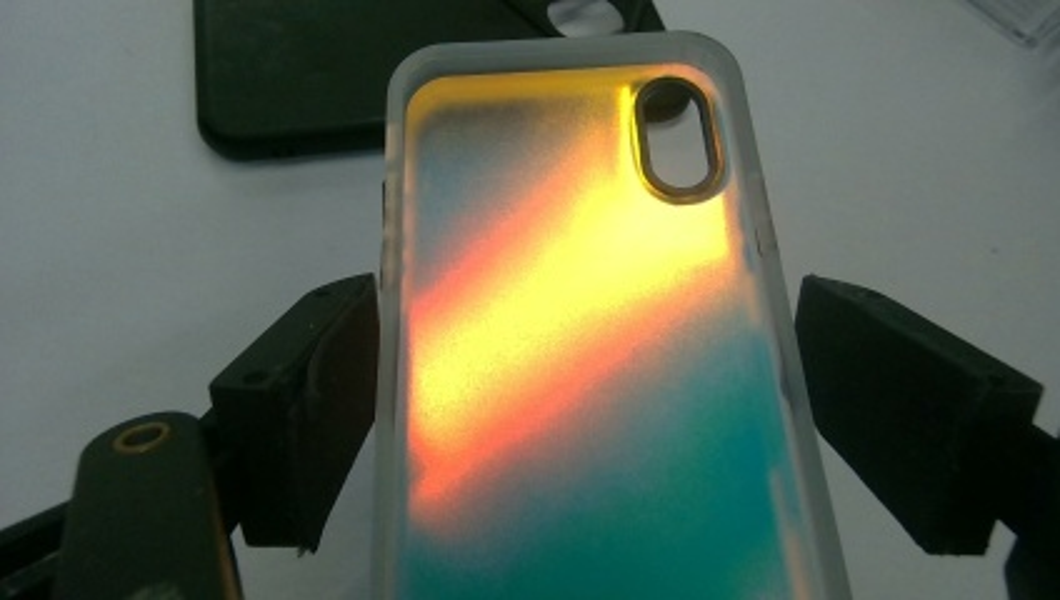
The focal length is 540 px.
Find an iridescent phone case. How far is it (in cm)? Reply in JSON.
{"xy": [588, 338], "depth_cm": 8.6}
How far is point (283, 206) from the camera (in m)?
0.160
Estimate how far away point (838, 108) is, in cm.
21.9
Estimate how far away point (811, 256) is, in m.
0.186
